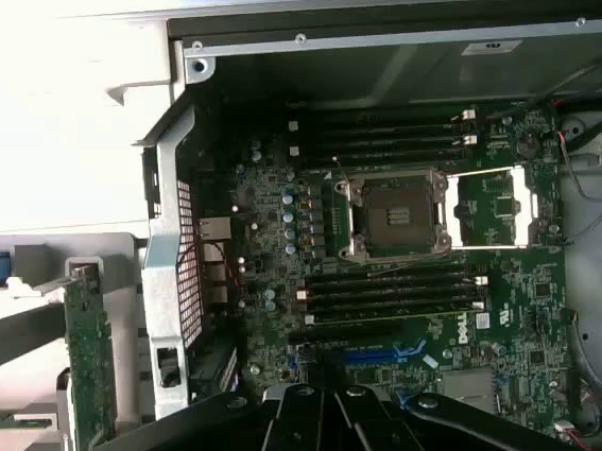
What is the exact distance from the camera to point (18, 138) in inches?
14.45

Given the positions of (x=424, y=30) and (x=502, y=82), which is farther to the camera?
(x=502, y=82)

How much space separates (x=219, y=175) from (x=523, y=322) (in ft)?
0.95

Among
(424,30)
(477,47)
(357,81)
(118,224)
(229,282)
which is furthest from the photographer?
(118,224)

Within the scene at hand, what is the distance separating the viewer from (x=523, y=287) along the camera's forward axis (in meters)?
0.36

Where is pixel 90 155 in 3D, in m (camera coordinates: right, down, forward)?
(-0.186, -0.062, 0.368)

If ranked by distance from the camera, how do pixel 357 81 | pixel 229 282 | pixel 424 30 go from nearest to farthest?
pixel 424 30
pixel 357 81
pixel 229 282

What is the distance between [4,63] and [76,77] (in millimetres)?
65

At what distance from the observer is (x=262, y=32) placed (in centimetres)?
20.3

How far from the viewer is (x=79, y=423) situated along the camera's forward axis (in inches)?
11.33

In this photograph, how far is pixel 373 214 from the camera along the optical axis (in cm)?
35.2

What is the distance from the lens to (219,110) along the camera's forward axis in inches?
11.75

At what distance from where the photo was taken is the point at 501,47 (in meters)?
0.25

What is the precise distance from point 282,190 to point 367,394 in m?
0.26

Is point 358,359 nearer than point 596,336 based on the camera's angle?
Yes

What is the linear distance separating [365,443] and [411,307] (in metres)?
0.28

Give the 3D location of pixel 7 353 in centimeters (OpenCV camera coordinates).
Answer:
(-20.4, 8.9, 28.3)

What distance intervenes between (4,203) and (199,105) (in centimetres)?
25.6

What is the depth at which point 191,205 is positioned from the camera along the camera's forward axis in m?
0.32

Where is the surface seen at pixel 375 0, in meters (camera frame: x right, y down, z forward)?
(0.036, -0.109, 0.206)

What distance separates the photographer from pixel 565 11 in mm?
218

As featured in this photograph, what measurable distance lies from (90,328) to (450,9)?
31.7cm
